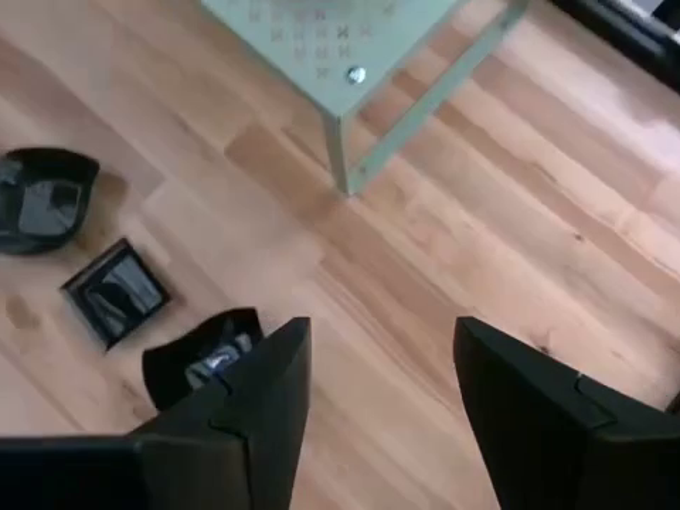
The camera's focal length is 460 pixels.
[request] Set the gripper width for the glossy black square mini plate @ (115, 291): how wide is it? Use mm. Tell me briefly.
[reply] Around 56 mm, I'd say.
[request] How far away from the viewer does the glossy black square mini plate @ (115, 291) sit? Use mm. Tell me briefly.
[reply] Approximately 342 mm.
